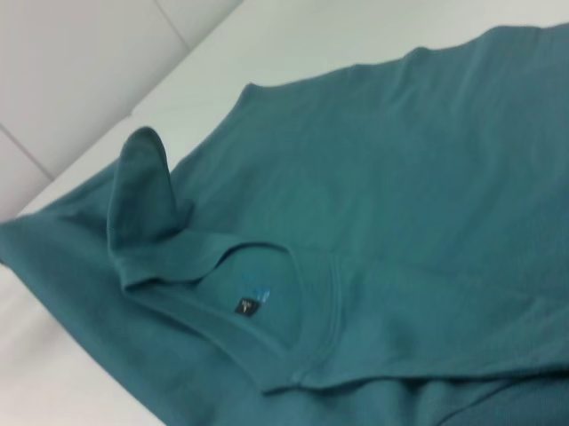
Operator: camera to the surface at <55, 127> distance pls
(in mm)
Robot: ~963 mm
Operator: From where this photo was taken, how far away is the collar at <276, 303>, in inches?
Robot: ~14.8 in
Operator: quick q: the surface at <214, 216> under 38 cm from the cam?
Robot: no
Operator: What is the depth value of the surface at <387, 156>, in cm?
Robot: ~44.7 cm
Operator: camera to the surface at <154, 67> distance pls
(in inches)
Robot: ~42.7 in
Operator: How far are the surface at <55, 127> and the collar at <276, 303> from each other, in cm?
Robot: ~74.5 cm
